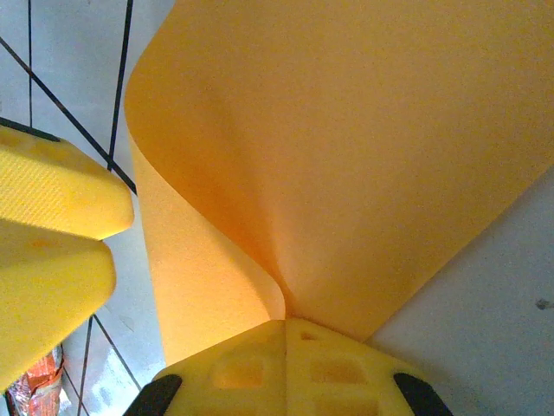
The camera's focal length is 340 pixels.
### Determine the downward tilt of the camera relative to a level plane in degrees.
48

